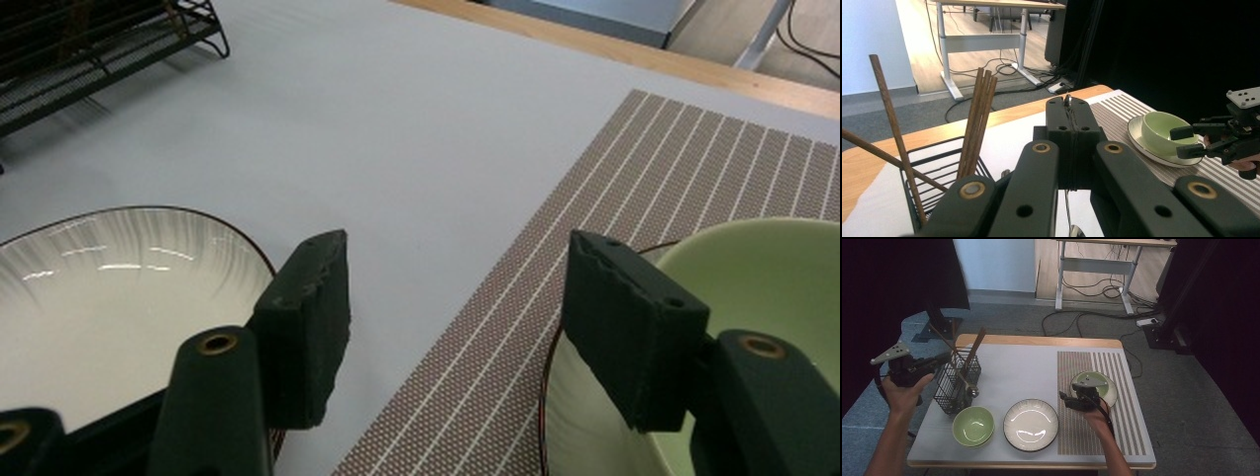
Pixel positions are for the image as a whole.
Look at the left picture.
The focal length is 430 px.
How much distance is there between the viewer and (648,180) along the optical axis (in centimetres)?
25.7

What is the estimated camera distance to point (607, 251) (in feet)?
0.285

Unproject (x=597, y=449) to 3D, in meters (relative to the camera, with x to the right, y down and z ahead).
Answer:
(0.060, 0.072, 0.144)

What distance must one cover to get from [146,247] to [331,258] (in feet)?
0.563

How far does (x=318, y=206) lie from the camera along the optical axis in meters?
0.257

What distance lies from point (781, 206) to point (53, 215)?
0.431 meters

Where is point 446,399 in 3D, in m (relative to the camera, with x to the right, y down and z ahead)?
(0.012, 0.068, 0.180)

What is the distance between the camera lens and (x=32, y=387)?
0.182m

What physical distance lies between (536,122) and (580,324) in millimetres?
235

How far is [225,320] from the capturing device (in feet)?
0.631

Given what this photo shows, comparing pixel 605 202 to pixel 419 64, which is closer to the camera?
pixel 605 202

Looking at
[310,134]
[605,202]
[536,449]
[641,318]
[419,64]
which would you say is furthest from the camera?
[419,64]

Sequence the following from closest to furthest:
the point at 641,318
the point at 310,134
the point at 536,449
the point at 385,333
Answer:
the point at 641,318
the point at 536,449
the point at 385,333
the point at 310,134

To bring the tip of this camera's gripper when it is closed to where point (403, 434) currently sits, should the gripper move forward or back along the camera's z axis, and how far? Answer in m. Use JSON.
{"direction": "forward", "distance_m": 0.060}

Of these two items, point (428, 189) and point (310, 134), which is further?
point (310, 134)

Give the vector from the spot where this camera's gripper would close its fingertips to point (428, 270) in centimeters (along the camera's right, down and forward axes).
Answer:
(-0.3, 1.1, 11.1)

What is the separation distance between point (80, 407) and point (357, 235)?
14.3cm

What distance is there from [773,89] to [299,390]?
422 mm

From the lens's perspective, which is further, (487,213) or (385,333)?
(487,213)

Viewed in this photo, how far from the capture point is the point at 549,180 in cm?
26.2

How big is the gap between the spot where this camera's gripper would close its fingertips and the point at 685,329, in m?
0.056

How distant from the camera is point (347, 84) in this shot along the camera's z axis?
13.57 inches

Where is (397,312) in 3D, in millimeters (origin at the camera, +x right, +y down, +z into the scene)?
(-10, 36, 208)

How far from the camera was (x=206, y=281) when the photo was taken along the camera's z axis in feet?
0.666

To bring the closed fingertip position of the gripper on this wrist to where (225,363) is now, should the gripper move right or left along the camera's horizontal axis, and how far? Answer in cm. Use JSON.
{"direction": "left", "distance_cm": 3.7}

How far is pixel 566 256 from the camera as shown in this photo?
0.224m

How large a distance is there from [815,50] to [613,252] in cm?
209.9
